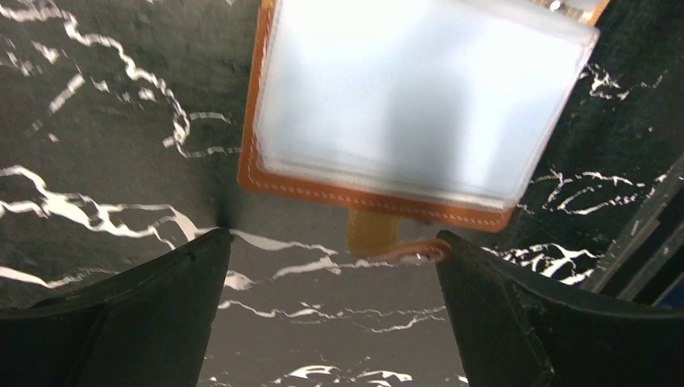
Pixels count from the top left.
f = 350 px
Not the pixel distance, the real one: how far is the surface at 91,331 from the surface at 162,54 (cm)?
I'd say 8.4 cm.
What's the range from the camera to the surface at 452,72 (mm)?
Its depth is about 105 mm.
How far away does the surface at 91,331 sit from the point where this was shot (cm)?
Estimated at 6.6 cm.
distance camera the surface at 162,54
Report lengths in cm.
It's about 11.0 cm away.
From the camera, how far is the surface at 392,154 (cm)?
Looks like 11.6 cm.
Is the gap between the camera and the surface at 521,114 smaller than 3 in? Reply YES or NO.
NO.
